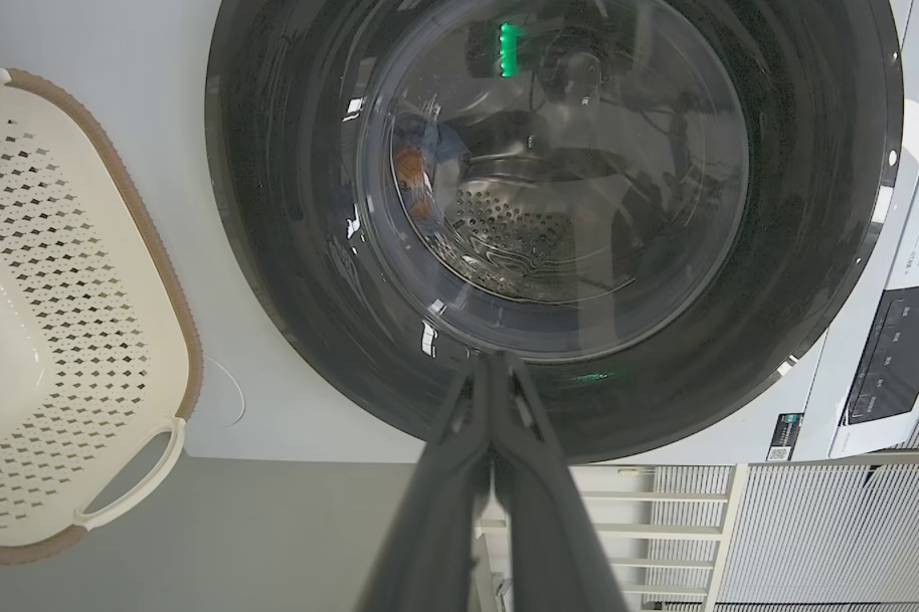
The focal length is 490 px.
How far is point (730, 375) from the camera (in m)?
0.37
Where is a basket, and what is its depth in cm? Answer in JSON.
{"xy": [13, 332], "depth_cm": 40.2}
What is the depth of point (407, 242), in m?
0.41
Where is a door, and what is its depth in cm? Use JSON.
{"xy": [284, 230], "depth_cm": 36.0}
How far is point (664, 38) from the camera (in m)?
0.32
